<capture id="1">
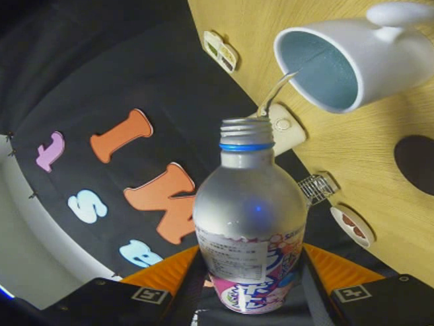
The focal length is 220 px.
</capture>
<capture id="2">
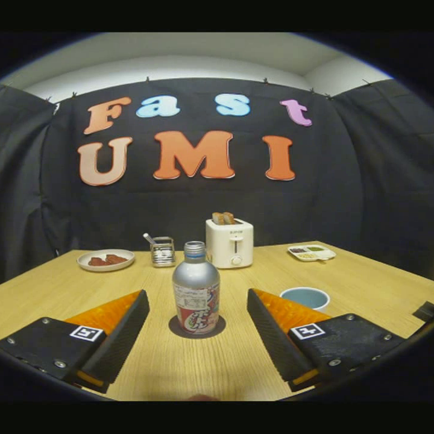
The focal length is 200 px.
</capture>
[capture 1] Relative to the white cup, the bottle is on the left in the image.
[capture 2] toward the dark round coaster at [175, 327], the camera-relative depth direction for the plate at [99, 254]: closer
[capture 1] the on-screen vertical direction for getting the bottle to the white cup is up
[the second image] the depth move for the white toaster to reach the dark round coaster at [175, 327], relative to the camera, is closer
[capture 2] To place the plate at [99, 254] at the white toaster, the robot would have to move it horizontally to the right in the image.
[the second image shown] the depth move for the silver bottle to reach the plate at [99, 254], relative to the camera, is farther
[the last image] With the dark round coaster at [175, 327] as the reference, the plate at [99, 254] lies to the left in the picture.
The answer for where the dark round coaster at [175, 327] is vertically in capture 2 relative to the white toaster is down.
